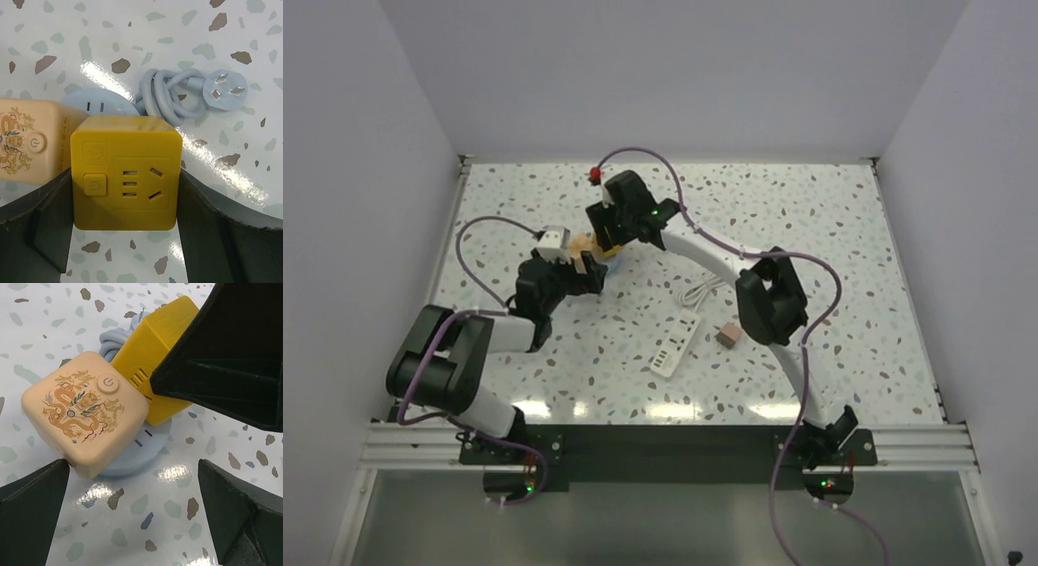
Input: At what distance from the camera does the spot at (239, 149) appear? Tell me briefly.
Output: I'd estimate 0.228 m.
Input: Estimate the distance that separates the yellow cube seen at (126, 171) and the spot at (246, 248). Tell me briefly.
Output: ~0.076 m
Input: What's the z-distance of the spot at (174, 18) from the camera? Tell me briefly.
Output: Around 0.227 m.
Input: In the actual world, the spot at (109, 12) is how far from the three-pin connector seen at (223, 92)? Tell me briefly.
Output: Around 0.137 m, point to point.
